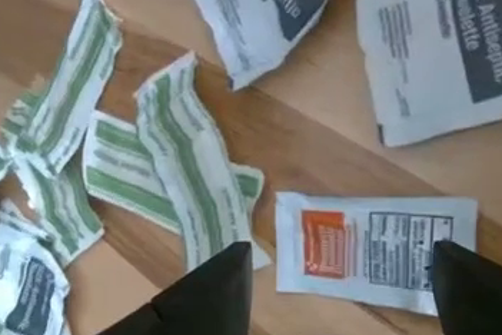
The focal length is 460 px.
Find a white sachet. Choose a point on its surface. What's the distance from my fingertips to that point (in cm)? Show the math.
Where the fingertips would meet: at (350, 257), depth ≈ 10.9 cm
White sachet: at (355, 242), depth ≈ 14.2 cm
Forward = object depth - fingertip depth = 14.2 - 10.9 = 3.3 cm
Right of the fingertips ≈ 0.5 cm
Down from the fingertips ≈ 0.1 cm
Distance = √(forward² + right² + down²) = √(3.3² + 0.5² + 0.1²) = 3.3 cm
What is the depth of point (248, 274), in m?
0.098
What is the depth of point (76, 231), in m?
0.201
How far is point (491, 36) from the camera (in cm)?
12.2
